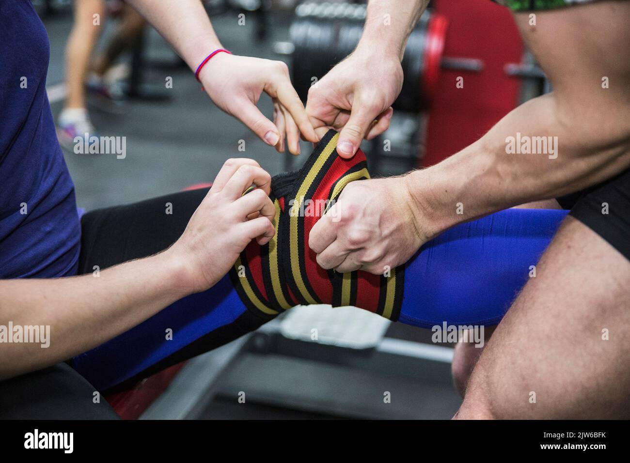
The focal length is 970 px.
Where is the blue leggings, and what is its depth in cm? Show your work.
Pixel: (218, 310)
Opposite edges: (82, 269), (536, 261)
Span in pixels = √((536 - 82)² + (269 - 261)²) = 454 px
Physical span ≈ 46.0 cm
Depth = focal length × physical span / span in pixels = 970 × 46.0 / 454 = 98.3 cm
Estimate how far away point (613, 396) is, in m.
0.818
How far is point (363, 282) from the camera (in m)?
0.960
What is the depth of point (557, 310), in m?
0.820
